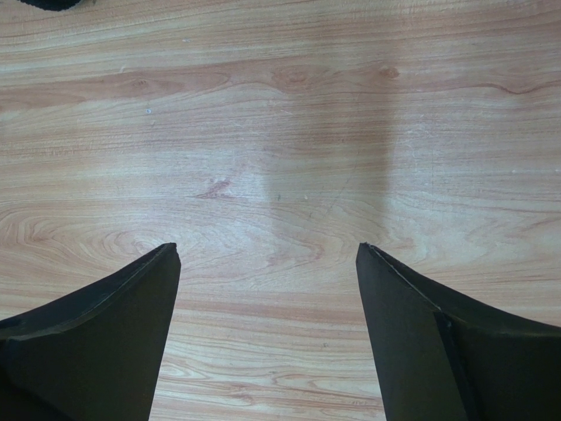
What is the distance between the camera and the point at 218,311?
242 millimetres

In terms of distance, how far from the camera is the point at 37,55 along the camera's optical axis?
217 millimetres

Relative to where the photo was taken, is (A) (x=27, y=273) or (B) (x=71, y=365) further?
(A) (x=27, y=273)

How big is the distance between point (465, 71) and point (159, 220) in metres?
0.187

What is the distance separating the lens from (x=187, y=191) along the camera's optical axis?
22.4 centimetres

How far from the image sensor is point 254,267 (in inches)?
9.02

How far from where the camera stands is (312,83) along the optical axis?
0.196 metres

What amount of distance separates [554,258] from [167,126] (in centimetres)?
22.0

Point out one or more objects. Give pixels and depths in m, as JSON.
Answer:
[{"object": "wooden tabletop", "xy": [267, 131], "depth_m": 0.206}]

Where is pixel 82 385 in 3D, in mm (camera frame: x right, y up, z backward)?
(-39, -35, -73)

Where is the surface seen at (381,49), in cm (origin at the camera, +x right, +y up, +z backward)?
(4.9, 7.9, -18.6)

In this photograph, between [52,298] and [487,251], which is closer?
[487,251]

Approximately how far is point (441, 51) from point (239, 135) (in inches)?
4.31

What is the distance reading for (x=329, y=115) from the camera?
0.198 meters

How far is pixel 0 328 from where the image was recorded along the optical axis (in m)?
0.068

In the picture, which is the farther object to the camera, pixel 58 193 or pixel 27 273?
pixel 27 273

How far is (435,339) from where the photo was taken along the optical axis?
7.9 centimetres

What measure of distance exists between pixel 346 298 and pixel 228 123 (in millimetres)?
122
